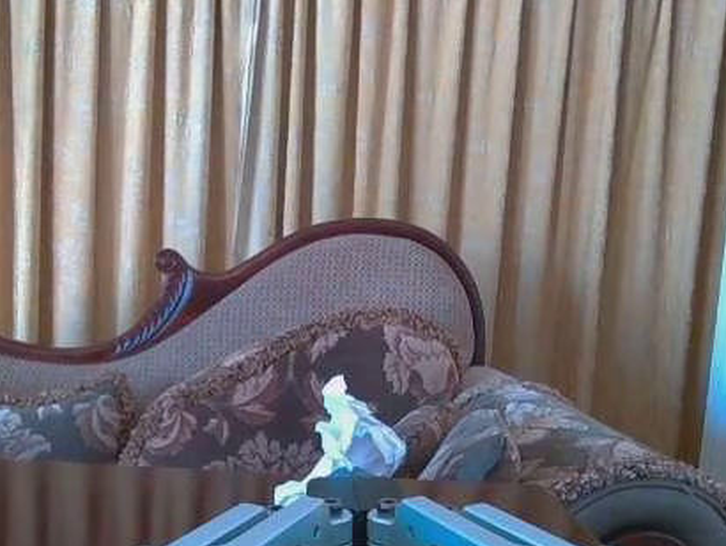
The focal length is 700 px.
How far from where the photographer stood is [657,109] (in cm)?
246.8

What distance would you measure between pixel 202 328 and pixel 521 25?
4.893 feet

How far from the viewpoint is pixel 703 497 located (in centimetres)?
95.5

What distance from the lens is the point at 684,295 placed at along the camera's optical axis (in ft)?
8.080

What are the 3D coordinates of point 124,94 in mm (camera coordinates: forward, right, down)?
(2214, -762, -568)

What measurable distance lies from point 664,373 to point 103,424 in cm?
191.3

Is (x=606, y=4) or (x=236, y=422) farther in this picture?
(x=606, y=4)

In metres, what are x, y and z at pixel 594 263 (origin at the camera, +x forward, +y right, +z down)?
(2.418, 0.783, -0.029)

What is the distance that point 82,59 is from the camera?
2189 mm

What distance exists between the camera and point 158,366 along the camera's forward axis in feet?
5.511

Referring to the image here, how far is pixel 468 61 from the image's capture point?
2.385 metres

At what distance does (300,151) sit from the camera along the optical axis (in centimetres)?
231.0

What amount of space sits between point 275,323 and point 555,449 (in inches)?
31.68

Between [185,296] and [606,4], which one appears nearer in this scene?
[185,296]

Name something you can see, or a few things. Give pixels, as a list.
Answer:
- crumpled white paper wad (346, 428)

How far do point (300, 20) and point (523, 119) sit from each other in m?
0.806

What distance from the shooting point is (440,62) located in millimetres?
2371

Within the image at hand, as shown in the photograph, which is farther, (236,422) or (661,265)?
(661,265)
